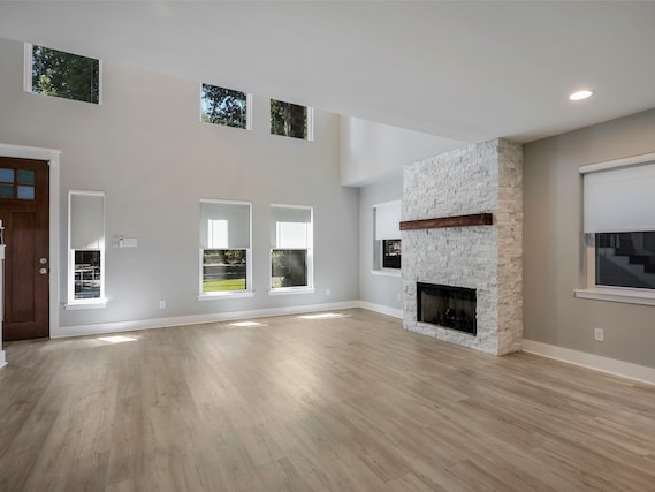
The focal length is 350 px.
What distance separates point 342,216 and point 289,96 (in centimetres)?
459

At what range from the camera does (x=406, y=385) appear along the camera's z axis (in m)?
3.42

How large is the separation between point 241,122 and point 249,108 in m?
0.31

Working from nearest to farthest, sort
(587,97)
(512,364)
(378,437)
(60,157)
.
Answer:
1. (378,437)
2. (587,97)
3. (512,364)
4. (60,157)

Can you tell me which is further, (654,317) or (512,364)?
(512,364)

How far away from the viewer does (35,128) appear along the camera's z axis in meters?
5.32

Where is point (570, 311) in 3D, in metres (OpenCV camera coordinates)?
(2.87, 0.77, 4.07)

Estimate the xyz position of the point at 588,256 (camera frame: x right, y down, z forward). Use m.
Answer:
(3.05, 0.12, 4.02)

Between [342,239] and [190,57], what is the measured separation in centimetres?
549

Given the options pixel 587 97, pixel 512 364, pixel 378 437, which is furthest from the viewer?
pixel 512 364

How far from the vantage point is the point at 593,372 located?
372 cm

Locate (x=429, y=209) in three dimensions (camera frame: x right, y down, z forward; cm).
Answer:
(158, -57, 538)

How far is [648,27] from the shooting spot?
6.99ft

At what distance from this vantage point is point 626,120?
3.60 metres

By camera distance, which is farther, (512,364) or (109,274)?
(109,274)

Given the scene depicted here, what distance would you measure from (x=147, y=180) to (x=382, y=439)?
5464mm

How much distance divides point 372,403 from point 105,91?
20.0ft

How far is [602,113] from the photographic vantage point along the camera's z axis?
3551 millimetres

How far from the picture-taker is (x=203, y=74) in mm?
2907

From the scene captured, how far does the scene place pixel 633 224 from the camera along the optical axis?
3555 mm

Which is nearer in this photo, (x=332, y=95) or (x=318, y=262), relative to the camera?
(x=332, y=95)

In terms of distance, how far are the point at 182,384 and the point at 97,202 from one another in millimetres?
3764

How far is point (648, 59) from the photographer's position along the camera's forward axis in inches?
98.5
